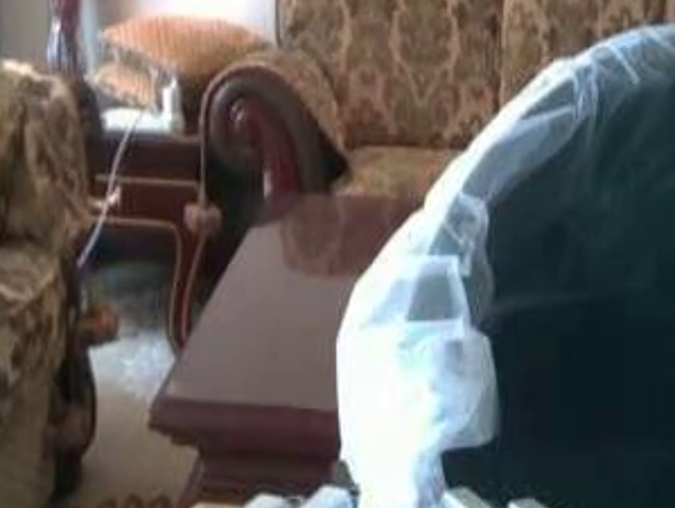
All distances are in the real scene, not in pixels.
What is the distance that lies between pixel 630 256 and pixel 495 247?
0.065 metres

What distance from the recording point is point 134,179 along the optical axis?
2.090 m

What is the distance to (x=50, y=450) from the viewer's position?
1459 millimetres

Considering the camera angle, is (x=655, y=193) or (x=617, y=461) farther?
(x=617, y=461)

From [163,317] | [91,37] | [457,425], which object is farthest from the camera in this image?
[91,37]

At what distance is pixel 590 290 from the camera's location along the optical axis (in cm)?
26.0

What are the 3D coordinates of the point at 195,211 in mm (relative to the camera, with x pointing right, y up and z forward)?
(-386, 90, 2000)

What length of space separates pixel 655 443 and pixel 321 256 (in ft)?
3.014

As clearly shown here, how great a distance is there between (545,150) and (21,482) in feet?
4.439

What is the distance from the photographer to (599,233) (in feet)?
0.810

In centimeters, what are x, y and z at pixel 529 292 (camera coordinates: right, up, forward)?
(6.7, -1.0, 25.5)

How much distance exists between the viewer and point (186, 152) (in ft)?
6.704

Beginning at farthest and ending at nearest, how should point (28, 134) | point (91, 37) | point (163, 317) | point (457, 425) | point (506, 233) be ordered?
point (91, 37) > point (163, 317) > point (28, 134) > point (506, 233) > point (457, 425)

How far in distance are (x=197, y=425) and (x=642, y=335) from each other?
557 mm

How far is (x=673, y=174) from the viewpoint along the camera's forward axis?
0.237 m

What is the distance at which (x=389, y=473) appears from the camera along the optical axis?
16.4 cm

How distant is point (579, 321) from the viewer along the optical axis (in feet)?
0.864

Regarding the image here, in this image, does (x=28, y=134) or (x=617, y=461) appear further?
(x=28, y=134)

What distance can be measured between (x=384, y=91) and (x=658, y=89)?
2292mm

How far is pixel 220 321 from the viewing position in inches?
36.68

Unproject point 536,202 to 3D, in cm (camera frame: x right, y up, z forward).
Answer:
(6.0, 1.2, 22.1)

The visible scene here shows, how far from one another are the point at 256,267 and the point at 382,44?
58.55 inches

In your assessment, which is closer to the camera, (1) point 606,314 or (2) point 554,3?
(1) point 606,314
